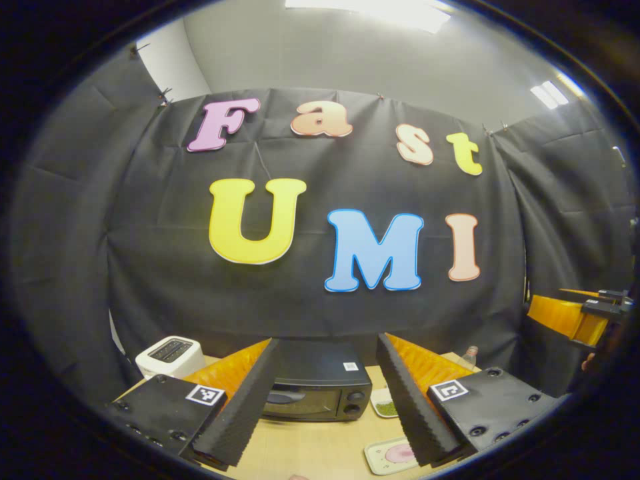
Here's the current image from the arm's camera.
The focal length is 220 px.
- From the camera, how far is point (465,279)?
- 749 mm
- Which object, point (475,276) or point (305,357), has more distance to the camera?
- Point (475,276)
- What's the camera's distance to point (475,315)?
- 741 mm
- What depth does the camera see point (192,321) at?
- 658 mm
